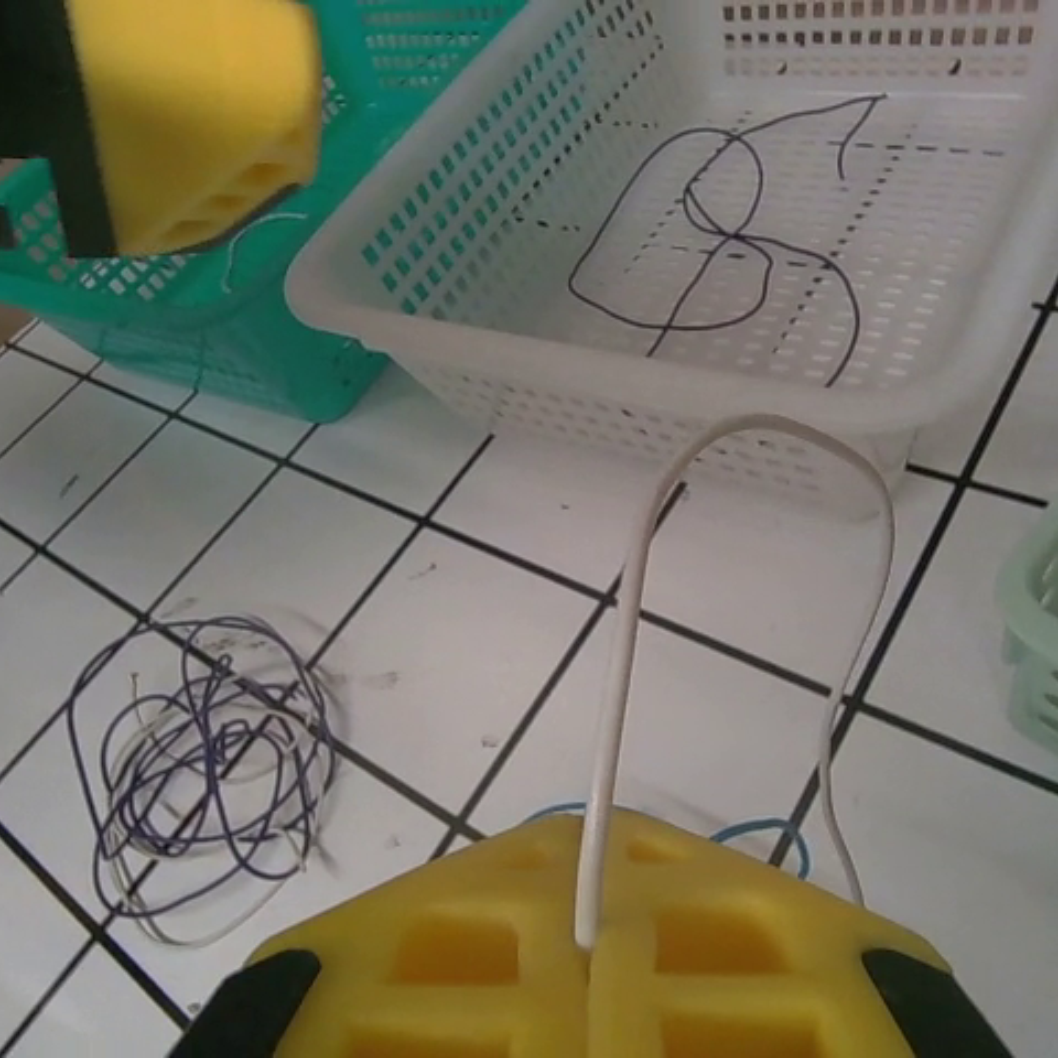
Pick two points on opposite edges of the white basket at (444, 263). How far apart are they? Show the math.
True size ≈ 26.3 cm
Edge pixels: (314, 238), (1050, 238)
Size in pixels = 1050 − 314 = 736 px
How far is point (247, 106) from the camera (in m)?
0.150
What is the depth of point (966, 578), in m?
0.303
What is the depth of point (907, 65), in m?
0.457
